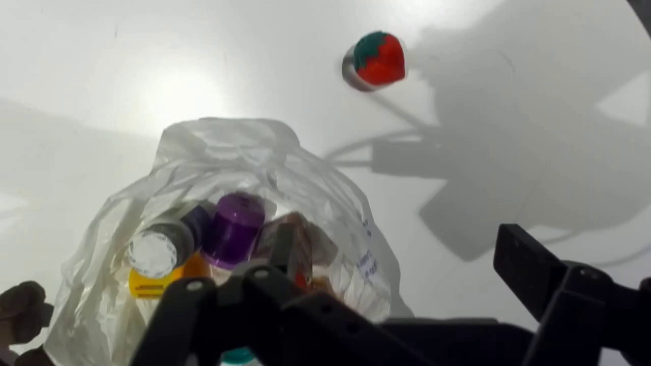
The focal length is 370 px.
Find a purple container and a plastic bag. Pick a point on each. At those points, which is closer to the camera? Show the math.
Purple container: pixel (229, 245), depth ≈ 34.0 cm
Plastic bag: pixel (222, 156), depth ≈ 30.7 cm
Comparison: 30.7 < 34.0
Closer to the camera: plastic bag
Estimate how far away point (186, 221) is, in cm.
32.7
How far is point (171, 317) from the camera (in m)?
0.094
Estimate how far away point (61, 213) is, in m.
0.369
